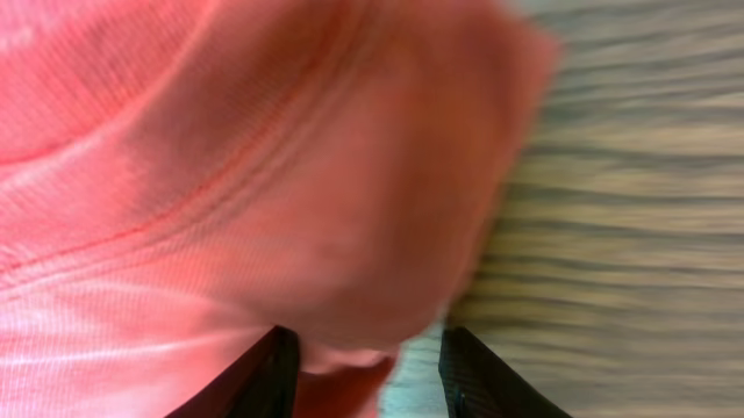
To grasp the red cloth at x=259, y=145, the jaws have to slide left.
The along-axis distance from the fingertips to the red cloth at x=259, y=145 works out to 1.5 cm.
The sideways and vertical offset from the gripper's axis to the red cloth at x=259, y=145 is 2.6 cm left and 4.7 cm up.
